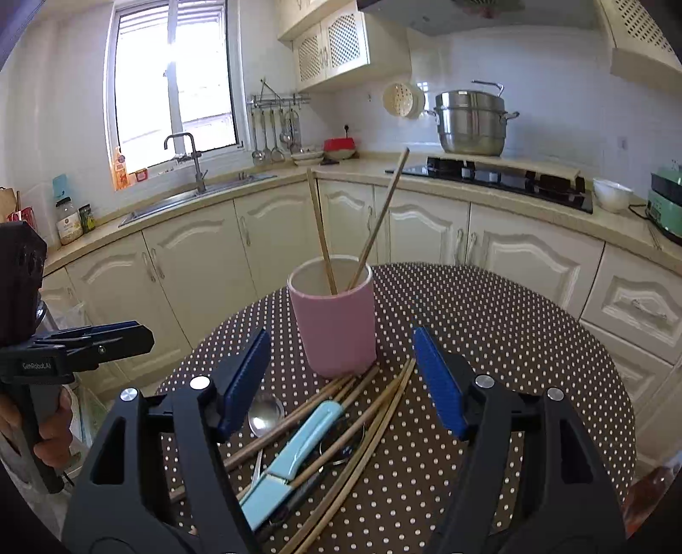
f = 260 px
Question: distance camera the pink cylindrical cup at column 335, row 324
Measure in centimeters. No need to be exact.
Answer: 23 centimeters

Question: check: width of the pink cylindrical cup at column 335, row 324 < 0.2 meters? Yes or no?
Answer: yes

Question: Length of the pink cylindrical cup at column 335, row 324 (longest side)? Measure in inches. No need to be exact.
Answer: 5 inches

